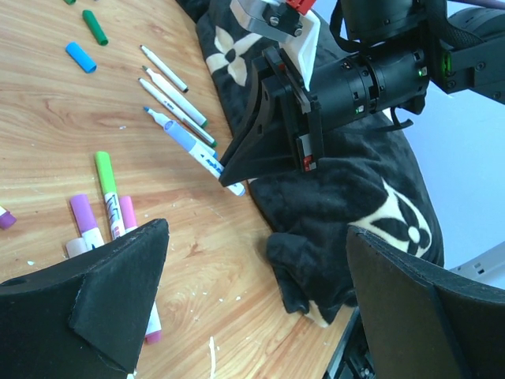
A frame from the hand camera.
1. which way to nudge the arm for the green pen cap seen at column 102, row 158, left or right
left
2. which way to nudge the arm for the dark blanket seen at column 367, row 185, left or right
right
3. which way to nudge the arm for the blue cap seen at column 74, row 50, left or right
left
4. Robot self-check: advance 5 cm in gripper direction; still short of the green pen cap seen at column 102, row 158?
yes
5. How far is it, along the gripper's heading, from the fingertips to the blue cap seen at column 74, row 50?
about 22.7 cm
